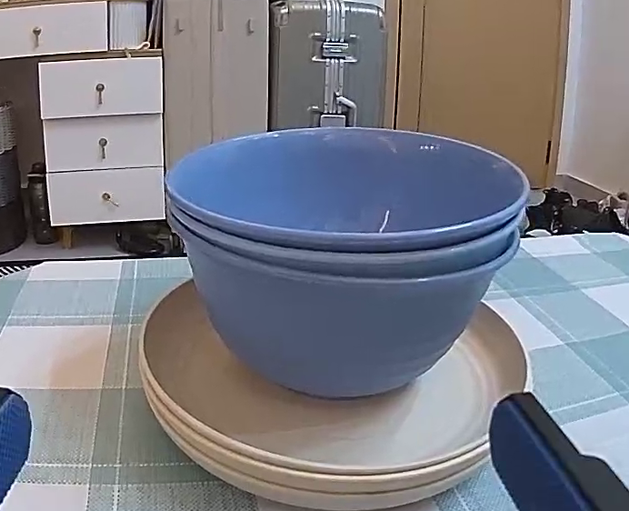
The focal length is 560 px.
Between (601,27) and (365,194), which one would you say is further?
(601,27)

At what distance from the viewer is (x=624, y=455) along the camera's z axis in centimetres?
28.3

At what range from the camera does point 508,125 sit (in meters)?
3.04

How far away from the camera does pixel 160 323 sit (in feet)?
1.11

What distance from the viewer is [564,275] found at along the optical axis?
54.6 centimetres

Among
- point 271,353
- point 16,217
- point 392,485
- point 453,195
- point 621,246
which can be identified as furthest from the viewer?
point 16,217

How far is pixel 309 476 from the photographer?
8.96 inches

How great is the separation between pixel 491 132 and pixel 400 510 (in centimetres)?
307.0

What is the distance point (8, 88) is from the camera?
76.32 inches

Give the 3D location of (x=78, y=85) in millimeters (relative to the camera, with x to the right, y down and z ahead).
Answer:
(-821, -597, 1743)

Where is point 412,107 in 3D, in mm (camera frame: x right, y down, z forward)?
(536, -790, 2877)

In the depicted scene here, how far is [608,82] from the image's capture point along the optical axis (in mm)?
2781

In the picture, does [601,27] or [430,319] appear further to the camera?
[601,27]

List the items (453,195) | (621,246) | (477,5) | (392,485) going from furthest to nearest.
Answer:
1. (477,5)
2. (621,246)
3. (453,195)
4. (392,485)

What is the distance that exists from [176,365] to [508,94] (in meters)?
3.07

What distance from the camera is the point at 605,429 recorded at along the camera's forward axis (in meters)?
0.31

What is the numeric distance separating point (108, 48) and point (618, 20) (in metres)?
2.69

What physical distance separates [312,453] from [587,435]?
0.17m

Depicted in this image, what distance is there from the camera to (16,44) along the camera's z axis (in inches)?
63.33

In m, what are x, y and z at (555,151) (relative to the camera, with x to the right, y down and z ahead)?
(1.518, -0.629, 3.174)

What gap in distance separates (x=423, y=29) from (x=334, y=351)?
9.202 feet

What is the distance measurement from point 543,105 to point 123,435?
329.3cm

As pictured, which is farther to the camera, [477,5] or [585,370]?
[477,5]
